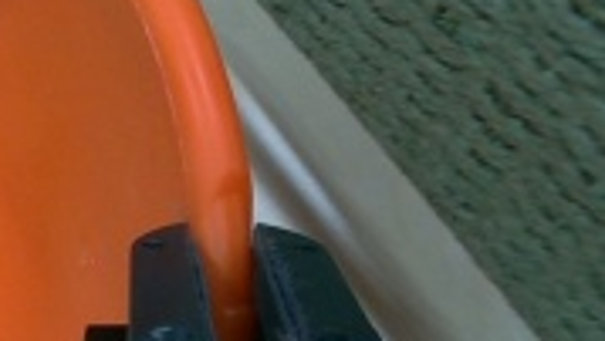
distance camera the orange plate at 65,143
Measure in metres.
Depth: 0.178 metres.
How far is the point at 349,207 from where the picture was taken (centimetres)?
I'd say 26.7 centimetres.
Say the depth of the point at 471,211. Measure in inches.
Roughly 9.9 inches.
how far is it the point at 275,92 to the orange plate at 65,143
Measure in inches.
My estimate is 4.6 inches.
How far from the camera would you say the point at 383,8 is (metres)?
About 0.237 metres.
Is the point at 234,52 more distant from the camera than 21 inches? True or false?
False.
